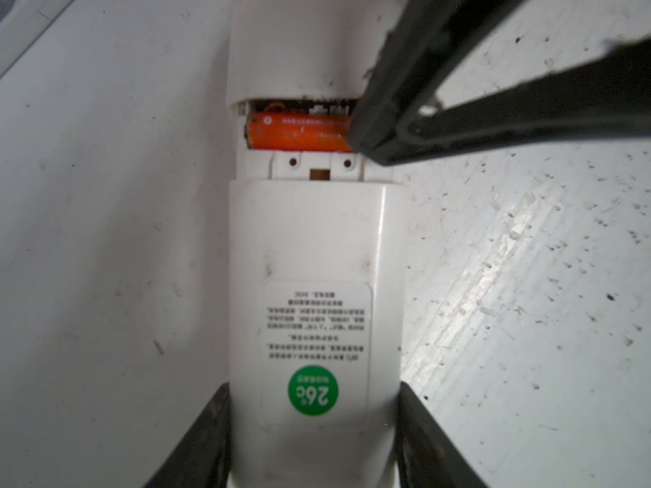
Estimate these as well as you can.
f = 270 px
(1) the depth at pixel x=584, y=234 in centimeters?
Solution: That's 12cm.
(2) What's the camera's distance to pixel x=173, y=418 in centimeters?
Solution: The depth is 14cm.
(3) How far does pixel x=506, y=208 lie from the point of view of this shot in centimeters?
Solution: Close to 12cm.
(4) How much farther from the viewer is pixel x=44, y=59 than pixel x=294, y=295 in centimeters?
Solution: By about 5cm.
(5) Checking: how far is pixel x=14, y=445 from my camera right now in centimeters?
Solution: I'd estimate 14cm.
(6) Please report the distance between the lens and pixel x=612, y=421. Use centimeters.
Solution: I'd estimate 13cm.
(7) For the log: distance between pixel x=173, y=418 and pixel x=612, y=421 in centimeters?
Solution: ~20cm
